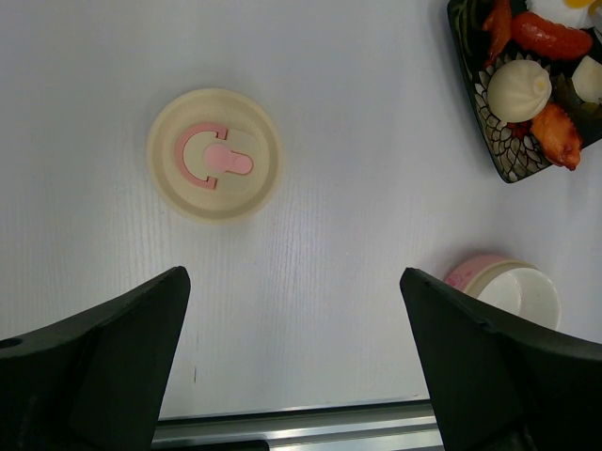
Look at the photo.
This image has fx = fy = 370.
Query: To measure how far the lid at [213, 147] is from the gripper, holding the tape's zero end at the lid, which way would the tape run as seen from the camera, right or left?
Result: right
Query: If the gripper ignored the item closer to the image's bottom edge, which of the red sausage or the lid would it pick?
Result: the red sausage
Query: To slide the lid toward the red sausage, which way do I push it, right or left, from the camera's view?
Result: right
Query: After mirroring the image top-to-bottom, on which side of the gripper, right or left, would the red sausage sit?
Result: right
